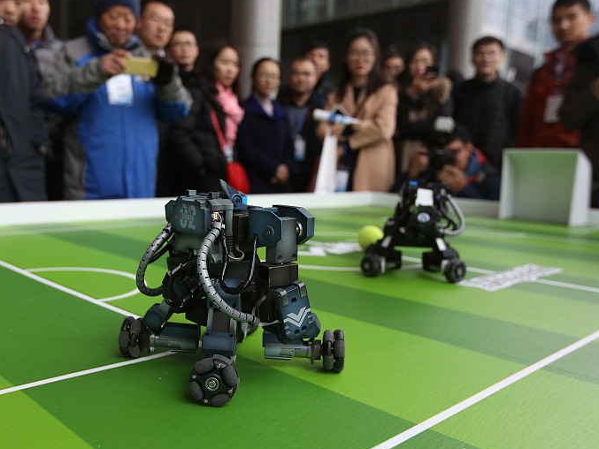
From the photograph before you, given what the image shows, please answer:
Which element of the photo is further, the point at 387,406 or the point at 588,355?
the point at 588,355

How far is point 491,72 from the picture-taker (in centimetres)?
538

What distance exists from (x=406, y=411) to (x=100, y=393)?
567 millimetres

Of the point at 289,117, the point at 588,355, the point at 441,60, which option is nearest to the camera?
the point at 588,355

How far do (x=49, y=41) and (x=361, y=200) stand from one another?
2.79m

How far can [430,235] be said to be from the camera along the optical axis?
7.47 ft

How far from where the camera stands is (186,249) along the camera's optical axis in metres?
1.17

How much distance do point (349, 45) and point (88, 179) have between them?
2.65 metres

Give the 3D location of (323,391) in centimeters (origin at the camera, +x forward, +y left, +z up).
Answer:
(113, -5, -33)

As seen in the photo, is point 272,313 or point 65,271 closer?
point 272,313

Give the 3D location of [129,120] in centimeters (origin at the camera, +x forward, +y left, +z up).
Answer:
(376, 112, 69)

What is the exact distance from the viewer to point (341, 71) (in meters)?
5.36

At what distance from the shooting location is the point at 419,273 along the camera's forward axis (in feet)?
7.78

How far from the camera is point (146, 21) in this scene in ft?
14.2

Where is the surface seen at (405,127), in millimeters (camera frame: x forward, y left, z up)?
(5401, -997, 911)

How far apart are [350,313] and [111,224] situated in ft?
6.48

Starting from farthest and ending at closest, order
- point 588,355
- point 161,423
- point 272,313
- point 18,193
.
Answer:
1. point 18,193
2. point 588,355
3. point 272,313
4. point 161,423

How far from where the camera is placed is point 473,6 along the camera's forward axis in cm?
1138

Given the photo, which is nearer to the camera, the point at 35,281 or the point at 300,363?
the point at 300,363

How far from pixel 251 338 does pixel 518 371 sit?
24.6 inches

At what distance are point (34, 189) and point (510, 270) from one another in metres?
2.67

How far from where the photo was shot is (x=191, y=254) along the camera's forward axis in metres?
1.17

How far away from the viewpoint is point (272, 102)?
5128 millimetres
